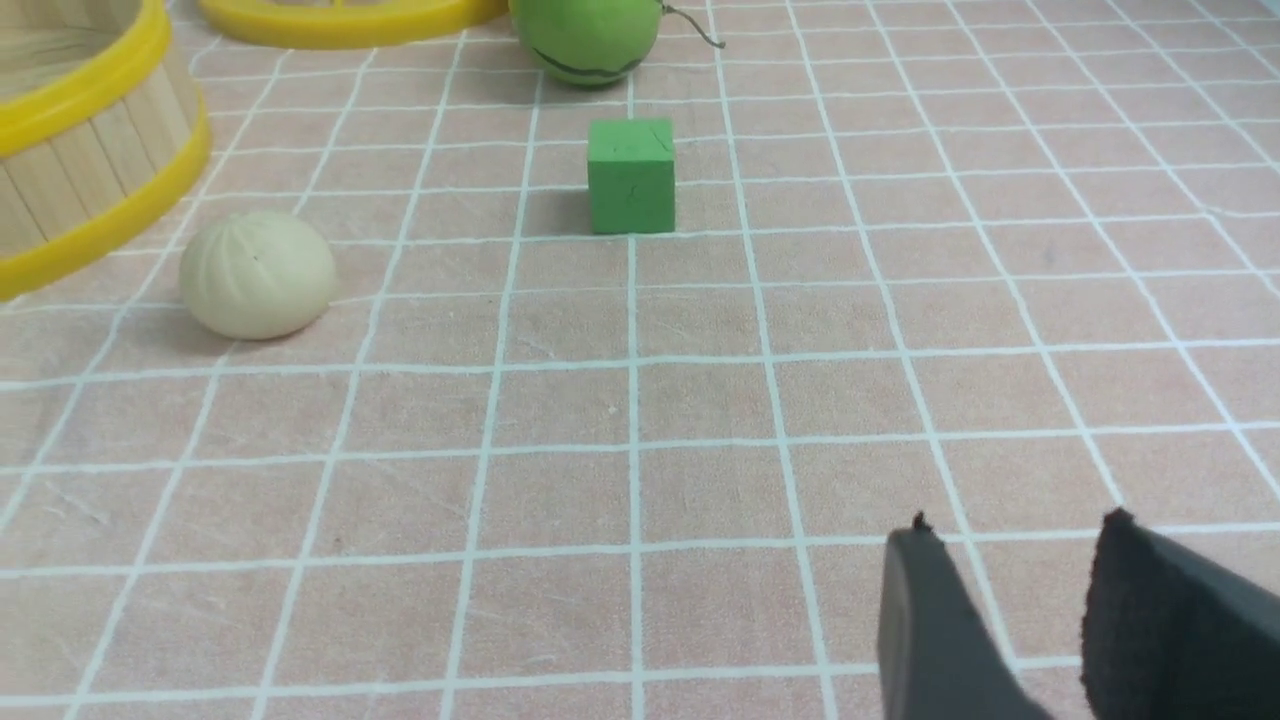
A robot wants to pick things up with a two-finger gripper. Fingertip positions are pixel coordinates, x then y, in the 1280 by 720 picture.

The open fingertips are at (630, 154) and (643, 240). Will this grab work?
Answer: Yes

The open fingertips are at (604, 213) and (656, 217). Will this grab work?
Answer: No

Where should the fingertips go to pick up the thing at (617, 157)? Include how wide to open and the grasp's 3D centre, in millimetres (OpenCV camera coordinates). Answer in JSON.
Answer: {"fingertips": [[569, 195], [700, 192]], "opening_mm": 56, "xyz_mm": [-10, -78, 389]}

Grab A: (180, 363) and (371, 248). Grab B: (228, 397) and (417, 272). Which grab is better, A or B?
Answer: A

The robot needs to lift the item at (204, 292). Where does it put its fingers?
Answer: [[169, 301], [359, 304]]

